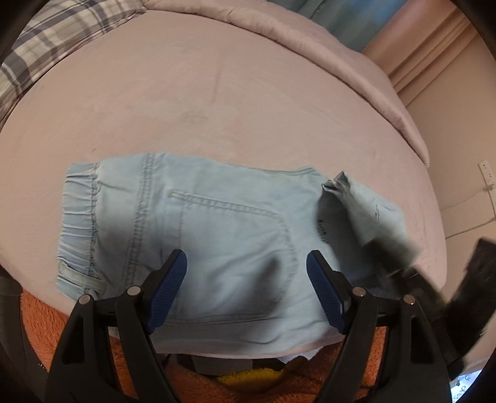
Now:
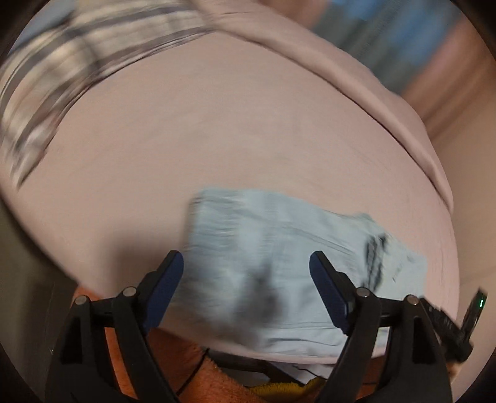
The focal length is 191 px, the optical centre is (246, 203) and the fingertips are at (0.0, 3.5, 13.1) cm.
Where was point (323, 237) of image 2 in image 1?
[229, 201]
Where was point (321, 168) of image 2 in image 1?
[244, 119]
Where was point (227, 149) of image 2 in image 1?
[126, 118]
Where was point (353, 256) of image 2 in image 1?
[282, 219]
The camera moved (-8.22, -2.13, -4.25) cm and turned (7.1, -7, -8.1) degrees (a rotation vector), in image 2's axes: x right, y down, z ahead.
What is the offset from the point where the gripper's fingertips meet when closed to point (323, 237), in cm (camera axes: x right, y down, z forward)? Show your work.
Match in image 1: (229, 201)
Lens distortion: too large to triangulate
Depth by eye ≈ 21.8 cm
Right of the camera ≈ 9.4 cm
Down from the camera ≈ 4.2 cm
From the fingertips = (right, down, depth) - fingertips = (9.4, 4.2, 21.8) - (0.0, 3.5, 13.1) = (9.4, 0.7, 8.7) cm
Would the fingertips close on that exact spot? no
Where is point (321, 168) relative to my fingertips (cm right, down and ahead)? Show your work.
Match in image 1: (244, 119)
Lens distortion: too large to triangulate
Depth by eye ≈ 29.5 cm
Right of the camera ≈ 12.3 cm
Down from the camera ≈ -5.9 cm
From the fingertips = (right, down, depth) - fingertips = (12.3, -5.9, 29.5) - (0.0, 3.5, 13.1) = (12.3, -9.4, 16.4) cm
Would the fingertips close on that exact spot? no
